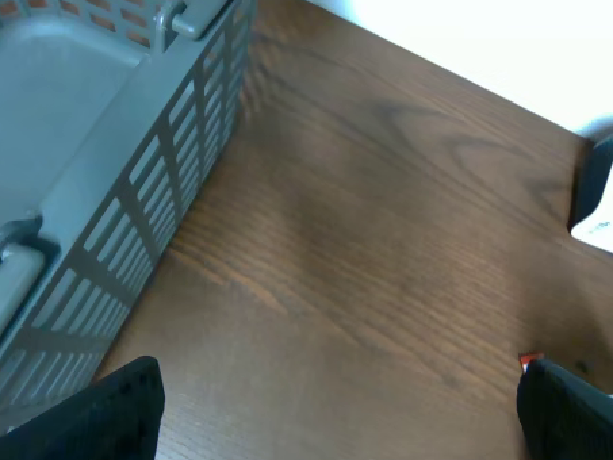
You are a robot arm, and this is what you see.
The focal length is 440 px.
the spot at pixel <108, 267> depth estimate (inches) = 9.4
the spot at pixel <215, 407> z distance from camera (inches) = 15.0
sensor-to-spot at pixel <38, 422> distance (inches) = 2.7
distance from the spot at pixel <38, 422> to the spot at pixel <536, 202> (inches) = 20.6
